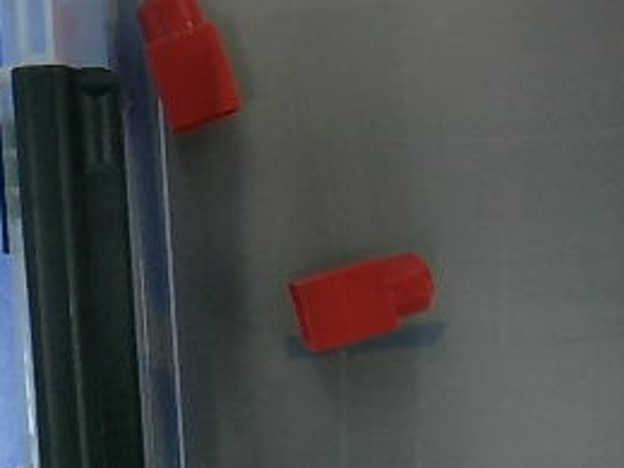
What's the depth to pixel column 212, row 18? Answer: Roughly 49.8 cm
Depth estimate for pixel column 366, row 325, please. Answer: Roughly 47.2 cm
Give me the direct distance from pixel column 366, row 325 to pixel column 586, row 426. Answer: Roughly 12.2 cm
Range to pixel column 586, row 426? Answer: Roughly 52.1 cm
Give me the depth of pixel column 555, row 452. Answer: Roughly 51.9 cm
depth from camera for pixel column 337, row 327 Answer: Roughly 47.1 cm
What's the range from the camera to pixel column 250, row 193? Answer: Roughly 50.1 cm
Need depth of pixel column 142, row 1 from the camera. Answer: Roughly 49.3 cm
